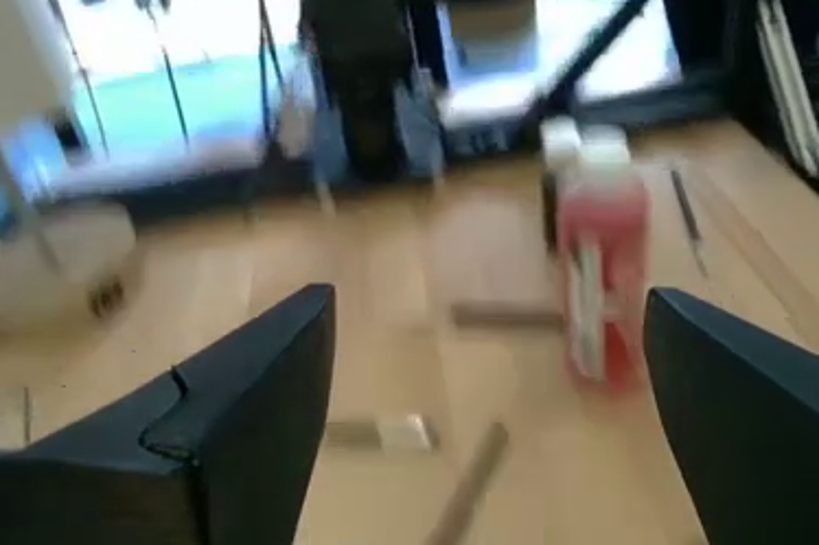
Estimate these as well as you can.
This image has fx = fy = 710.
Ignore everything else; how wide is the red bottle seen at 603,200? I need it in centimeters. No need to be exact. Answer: Approx. 5 centimeters.
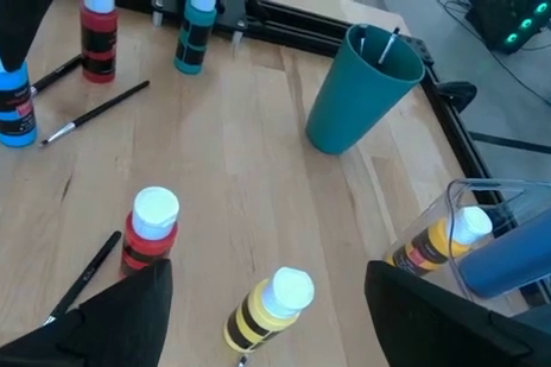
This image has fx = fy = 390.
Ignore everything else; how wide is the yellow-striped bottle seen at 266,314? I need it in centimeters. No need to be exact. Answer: Approx. 3 centimeters.
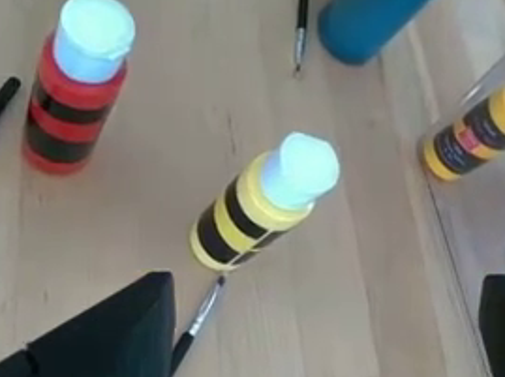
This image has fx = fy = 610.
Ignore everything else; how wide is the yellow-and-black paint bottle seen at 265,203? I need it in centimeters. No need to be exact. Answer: Approx. 3 centimeters.
